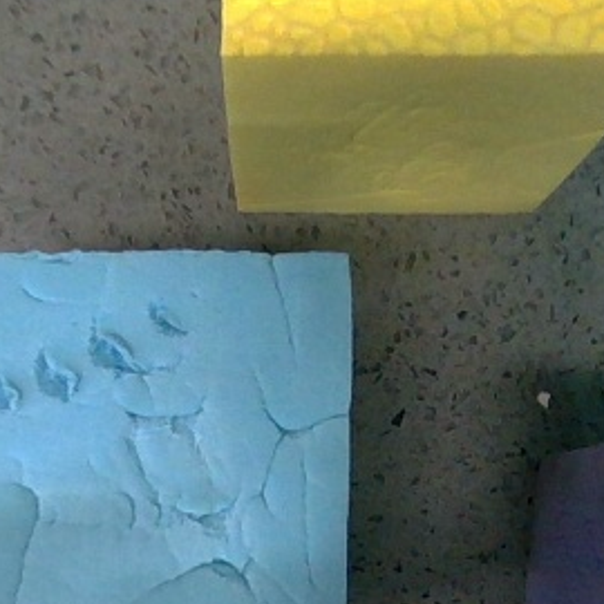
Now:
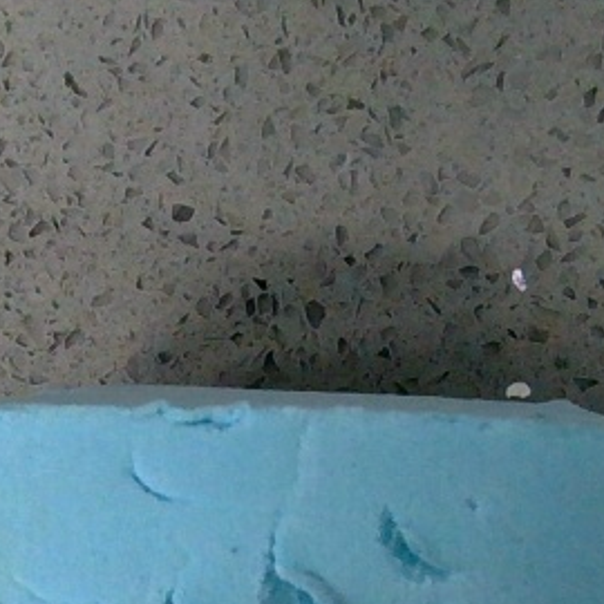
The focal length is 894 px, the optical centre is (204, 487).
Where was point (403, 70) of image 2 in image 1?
out of view
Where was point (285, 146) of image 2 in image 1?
out of view
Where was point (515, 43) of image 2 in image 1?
out of view
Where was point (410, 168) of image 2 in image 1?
out of view
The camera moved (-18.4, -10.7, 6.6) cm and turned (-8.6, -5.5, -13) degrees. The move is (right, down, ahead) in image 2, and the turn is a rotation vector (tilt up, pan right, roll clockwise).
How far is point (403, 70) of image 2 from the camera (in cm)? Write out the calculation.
Match in image 1: out of view, so can't triangulate
Depth ≈ 11.6 cm
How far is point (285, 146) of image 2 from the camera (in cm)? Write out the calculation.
Match in image 1: out of view, so can't triangulate
Depth ≈ 11.9 cm
